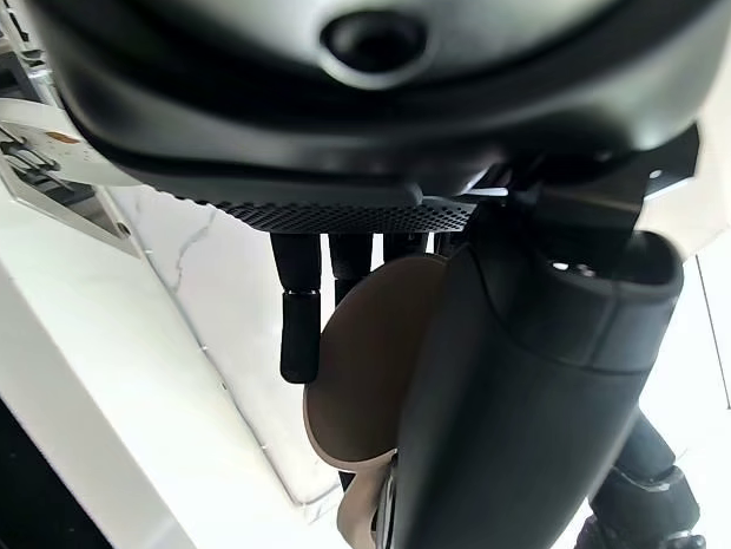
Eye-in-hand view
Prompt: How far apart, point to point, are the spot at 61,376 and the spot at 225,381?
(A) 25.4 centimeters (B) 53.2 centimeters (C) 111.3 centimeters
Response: B

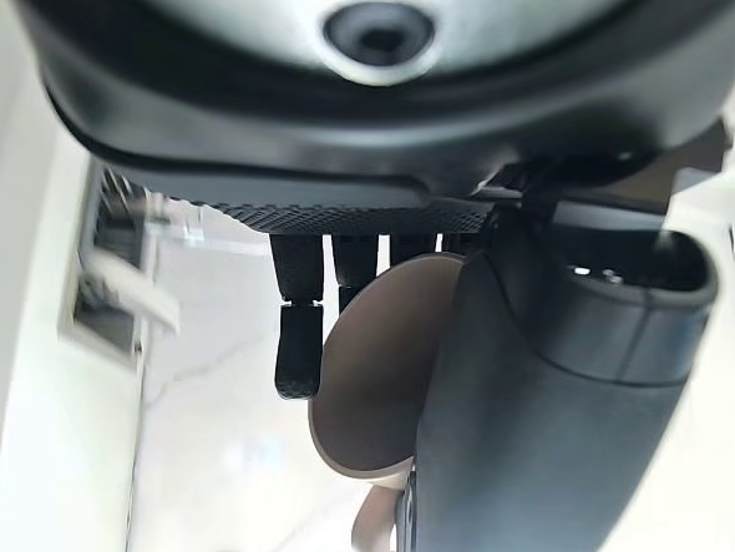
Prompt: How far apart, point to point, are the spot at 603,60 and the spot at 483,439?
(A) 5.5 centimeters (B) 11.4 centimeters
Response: A

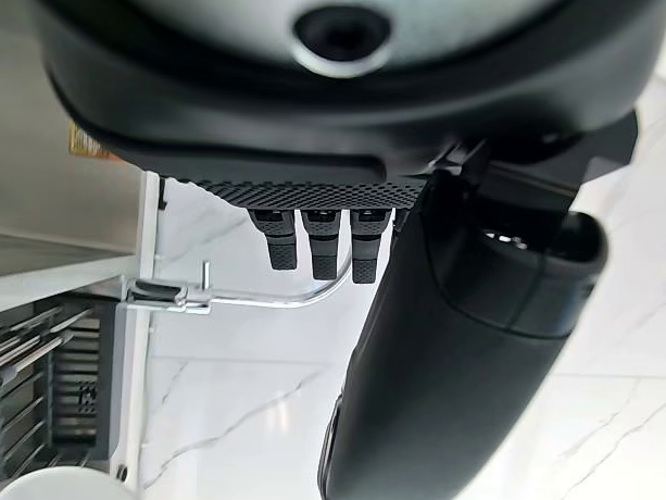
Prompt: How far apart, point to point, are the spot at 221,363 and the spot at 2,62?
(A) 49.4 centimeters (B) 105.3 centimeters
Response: A

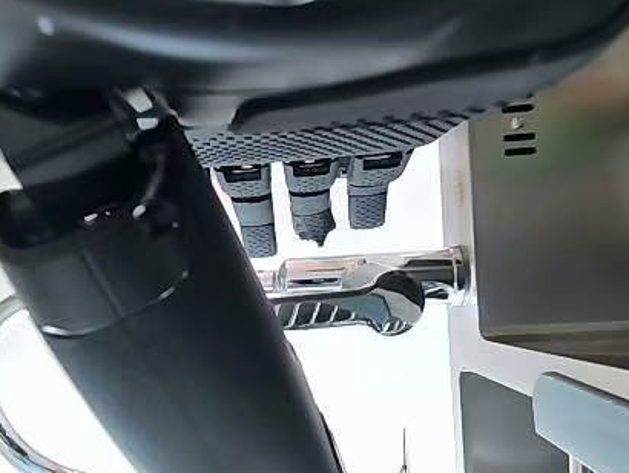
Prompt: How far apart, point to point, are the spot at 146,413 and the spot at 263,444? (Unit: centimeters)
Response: 1.9 centimeters.

